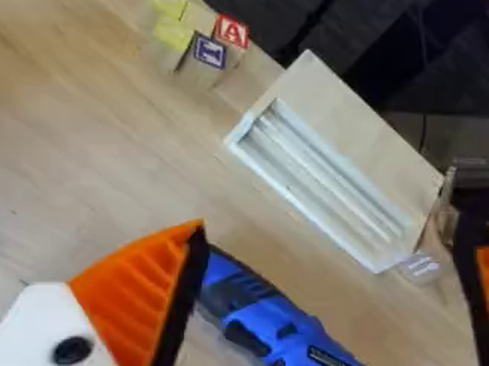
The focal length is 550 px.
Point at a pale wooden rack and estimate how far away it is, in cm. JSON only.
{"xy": [340, 163], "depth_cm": 47.7}
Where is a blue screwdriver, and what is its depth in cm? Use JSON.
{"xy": [293, 342], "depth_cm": 38.2}
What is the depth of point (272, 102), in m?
0.46
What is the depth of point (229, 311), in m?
0.38
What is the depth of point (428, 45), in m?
1.44
